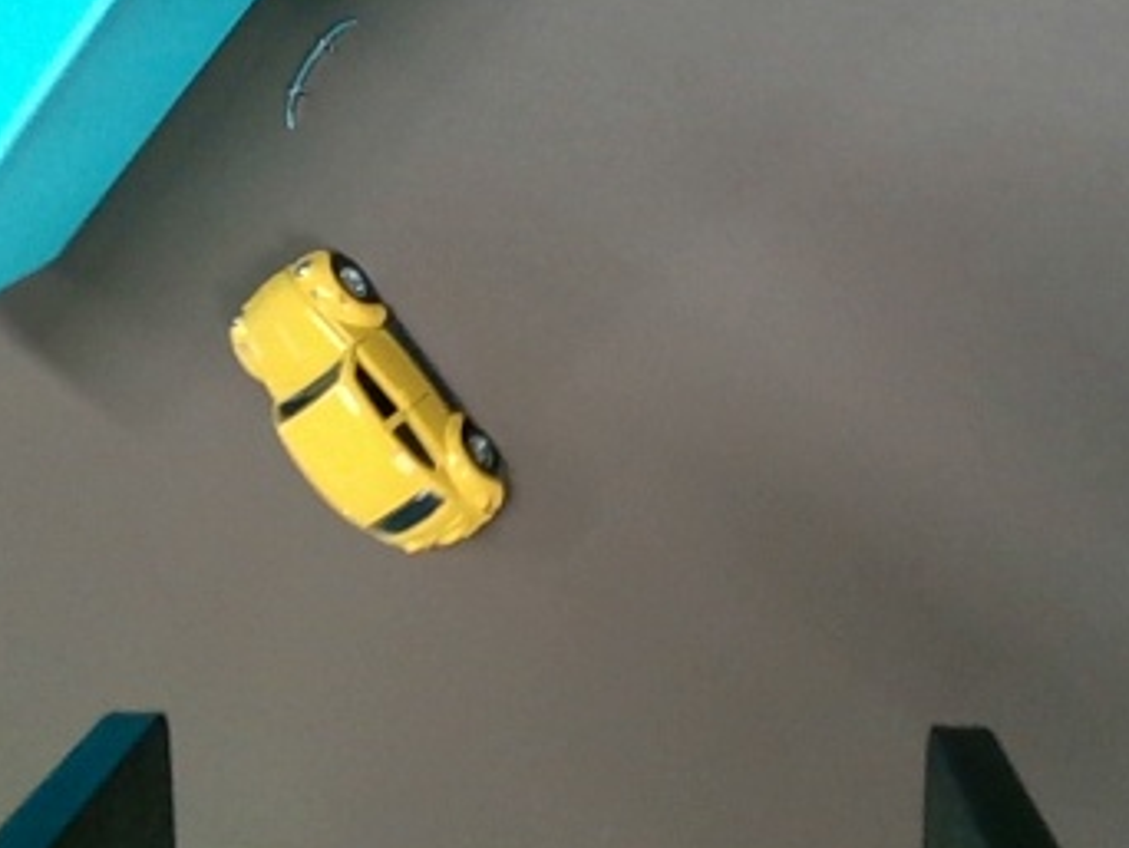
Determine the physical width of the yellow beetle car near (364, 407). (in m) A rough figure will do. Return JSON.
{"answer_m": 0.05}
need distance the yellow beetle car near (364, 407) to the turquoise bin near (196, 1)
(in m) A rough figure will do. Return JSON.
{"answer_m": 0.13}
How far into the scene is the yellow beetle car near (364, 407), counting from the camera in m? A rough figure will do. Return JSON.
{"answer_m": 0.39}
